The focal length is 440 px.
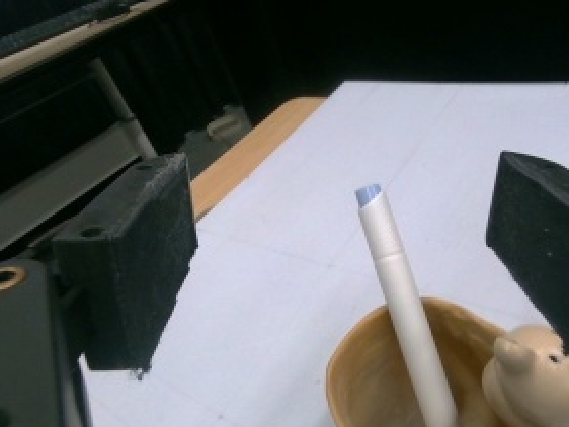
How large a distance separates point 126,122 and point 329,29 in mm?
850

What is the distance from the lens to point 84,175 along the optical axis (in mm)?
1637

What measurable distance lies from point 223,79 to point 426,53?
151.1cm

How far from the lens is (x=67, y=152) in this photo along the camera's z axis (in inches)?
63.67

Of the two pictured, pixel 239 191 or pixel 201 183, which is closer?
pixel 239 191

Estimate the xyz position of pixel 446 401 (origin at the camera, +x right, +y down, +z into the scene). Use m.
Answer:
(0.058, 0.067, 0.152)

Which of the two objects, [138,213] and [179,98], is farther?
[179,98]

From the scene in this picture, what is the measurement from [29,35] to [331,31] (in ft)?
2.745

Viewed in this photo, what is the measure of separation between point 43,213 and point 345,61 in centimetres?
113.7

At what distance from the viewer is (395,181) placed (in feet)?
1.199

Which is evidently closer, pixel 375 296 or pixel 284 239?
pixel 375 296

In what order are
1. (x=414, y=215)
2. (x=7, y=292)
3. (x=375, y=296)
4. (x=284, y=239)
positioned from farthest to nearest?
(x=284, y=239), (x=414, y=215), (x=375, y=296), (x=7, y=292)

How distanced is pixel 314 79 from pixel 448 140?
96.2cm

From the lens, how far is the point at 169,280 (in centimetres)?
9.9

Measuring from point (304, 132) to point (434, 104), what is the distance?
5.52 inches

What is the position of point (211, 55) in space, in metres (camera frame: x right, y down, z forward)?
(-0.359, -0.788, 2.222)

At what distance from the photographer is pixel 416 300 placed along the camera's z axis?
0.529 feet

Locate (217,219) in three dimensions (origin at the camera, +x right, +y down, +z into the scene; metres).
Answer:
(-0.060, 0.006, 0.405)

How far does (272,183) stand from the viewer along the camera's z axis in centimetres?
42.4

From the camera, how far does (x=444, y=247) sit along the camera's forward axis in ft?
0.956

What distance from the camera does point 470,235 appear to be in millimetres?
292

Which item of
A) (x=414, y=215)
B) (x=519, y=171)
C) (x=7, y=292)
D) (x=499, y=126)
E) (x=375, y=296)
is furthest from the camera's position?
(x=499, y=126)

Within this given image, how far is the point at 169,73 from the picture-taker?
82.03 inches
